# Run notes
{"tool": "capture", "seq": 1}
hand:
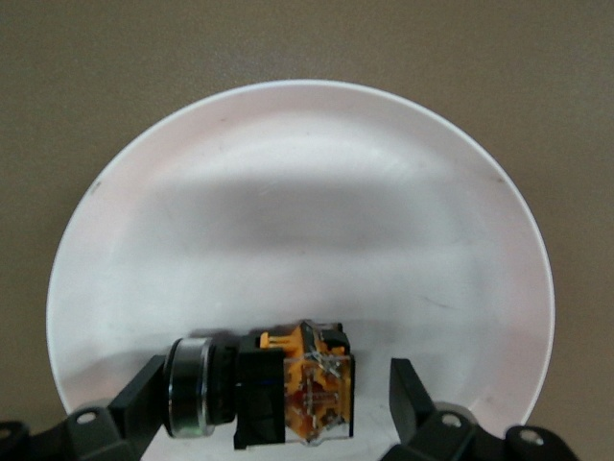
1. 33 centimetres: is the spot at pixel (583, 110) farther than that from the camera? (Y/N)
N
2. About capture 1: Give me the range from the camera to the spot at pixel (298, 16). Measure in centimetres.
around 13.3 centimetres
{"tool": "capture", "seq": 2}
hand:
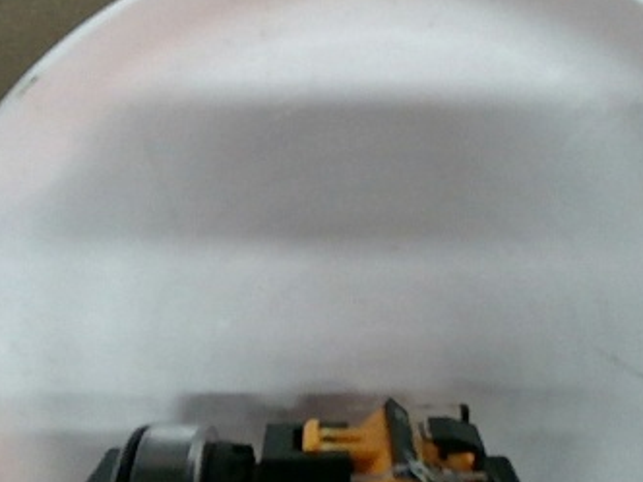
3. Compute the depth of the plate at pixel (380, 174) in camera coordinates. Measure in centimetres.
around 14.6 centimetres
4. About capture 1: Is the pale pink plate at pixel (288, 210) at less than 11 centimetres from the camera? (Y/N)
N
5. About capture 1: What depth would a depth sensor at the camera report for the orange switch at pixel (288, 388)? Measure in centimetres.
around 12.9 centimetres
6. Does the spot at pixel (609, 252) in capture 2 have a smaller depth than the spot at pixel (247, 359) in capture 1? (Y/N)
N
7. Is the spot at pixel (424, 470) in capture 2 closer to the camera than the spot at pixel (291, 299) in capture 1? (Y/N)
Y
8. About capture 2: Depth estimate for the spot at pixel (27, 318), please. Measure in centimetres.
around 15.1 centimetres
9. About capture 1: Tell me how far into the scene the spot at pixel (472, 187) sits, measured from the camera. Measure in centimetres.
around 13.6 centimetres
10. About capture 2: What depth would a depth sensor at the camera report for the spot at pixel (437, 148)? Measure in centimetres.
around 14.4 centimetres
